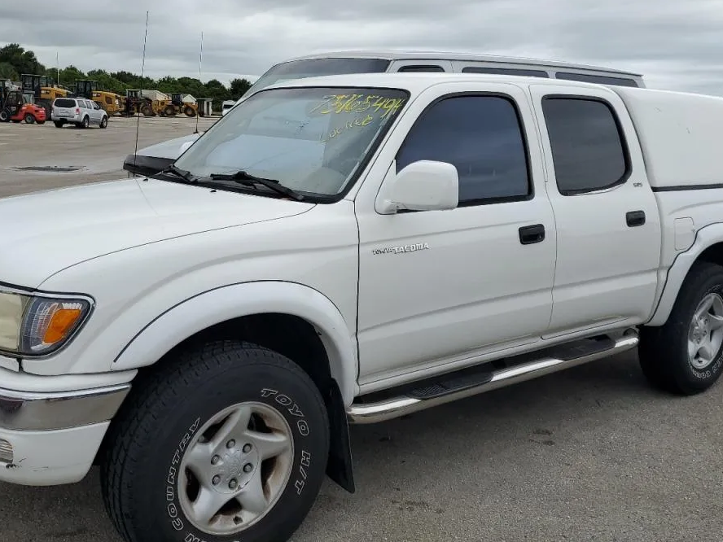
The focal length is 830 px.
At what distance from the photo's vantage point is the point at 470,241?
142 inches

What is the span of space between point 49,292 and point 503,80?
2.39 metres

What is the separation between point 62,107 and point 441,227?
1630 inches

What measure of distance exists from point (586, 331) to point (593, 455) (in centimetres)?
64

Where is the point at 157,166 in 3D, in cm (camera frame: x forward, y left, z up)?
(641, 157, 80)

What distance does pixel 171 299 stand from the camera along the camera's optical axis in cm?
275

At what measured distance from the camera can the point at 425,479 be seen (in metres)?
3.82

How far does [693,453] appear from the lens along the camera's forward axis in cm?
420

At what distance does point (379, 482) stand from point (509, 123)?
179cm

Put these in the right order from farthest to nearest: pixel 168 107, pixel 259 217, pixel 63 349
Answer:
pixel 168 107, pixel 259 217, pixel 63 349

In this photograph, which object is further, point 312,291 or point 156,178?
point 156,178

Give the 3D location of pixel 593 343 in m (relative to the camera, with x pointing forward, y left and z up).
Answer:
(4.47, -1.25, -0.39)

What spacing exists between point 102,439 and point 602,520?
2083mm

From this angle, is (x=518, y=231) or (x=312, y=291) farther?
(x=518, y=231)

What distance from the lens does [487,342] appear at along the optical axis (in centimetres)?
382

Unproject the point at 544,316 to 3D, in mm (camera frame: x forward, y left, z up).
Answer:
(4023, -886, -220)

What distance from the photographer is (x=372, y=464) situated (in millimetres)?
3977

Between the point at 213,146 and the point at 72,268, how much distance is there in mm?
1686

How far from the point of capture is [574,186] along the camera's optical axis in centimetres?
416

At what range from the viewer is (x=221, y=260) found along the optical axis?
289 cm

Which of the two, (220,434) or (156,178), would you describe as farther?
(156,178)

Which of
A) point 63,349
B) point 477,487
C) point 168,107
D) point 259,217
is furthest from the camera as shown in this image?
point 168,107

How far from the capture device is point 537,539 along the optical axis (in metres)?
3.30
